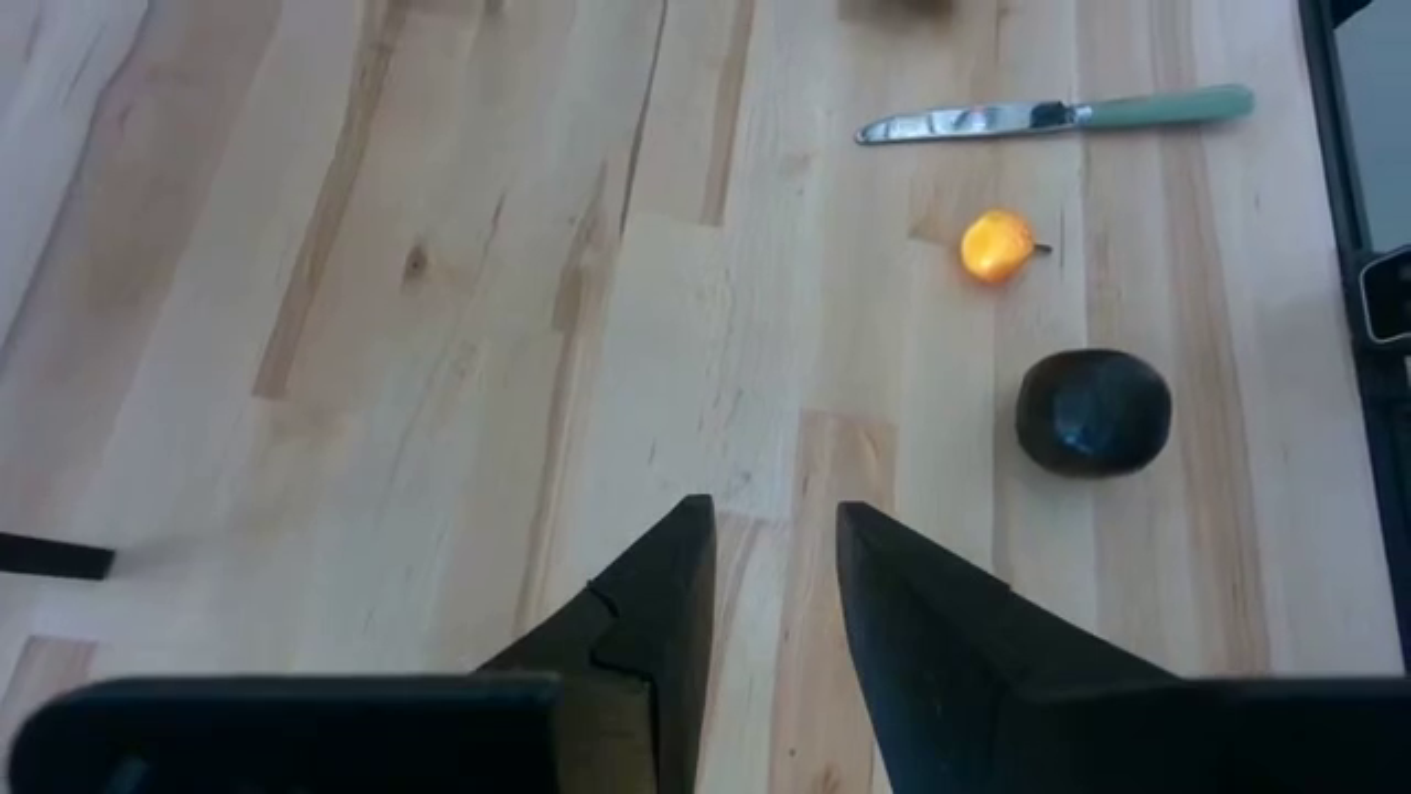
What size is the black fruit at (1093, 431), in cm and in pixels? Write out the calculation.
Actual size ≈ 5.0 cm
Edge pixels: (1093, 349), (1093, 477)
Apparent size = 477 − 349 = 128 px
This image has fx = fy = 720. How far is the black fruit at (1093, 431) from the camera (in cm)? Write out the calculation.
Depth = focal length × actual size / apparent size = 720 × 5.0 / 128 = 28.1 cm
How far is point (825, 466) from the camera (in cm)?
30.0
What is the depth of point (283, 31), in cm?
32.8
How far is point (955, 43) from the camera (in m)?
0.376
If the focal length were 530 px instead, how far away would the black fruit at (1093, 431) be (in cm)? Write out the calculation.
Depth = focal length × actual size / apparent size = 530 × 5.0 / 128 = 20.7 cm
